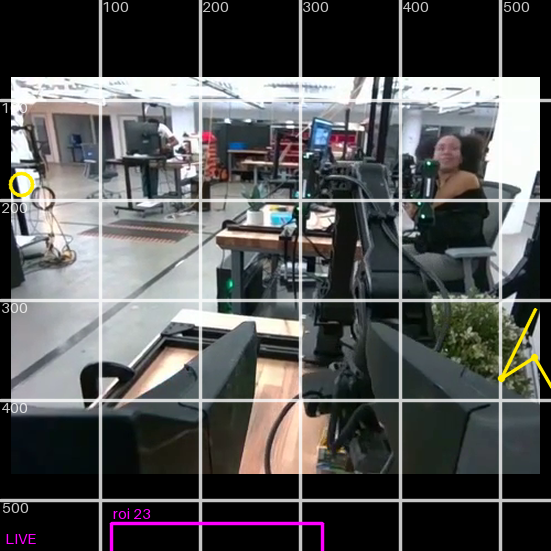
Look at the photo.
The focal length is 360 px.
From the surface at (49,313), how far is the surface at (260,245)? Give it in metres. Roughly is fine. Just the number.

2.0

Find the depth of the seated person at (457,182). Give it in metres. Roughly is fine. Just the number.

2.0

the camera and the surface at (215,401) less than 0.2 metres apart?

yes

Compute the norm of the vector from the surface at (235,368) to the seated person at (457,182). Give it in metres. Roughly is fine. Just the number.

2.3

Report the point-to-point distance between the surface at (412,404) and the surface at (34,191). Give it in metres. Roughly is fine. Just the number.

4.8

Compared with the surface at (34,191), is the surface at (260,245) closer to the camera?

yes

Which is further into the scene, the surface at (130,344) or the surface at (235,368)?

surface at (130,344)

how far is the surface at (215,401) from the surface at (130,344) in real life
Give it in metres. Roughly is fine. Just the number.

2.6

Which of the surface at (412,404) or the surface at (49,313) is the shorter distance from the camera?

surface at (412,404)

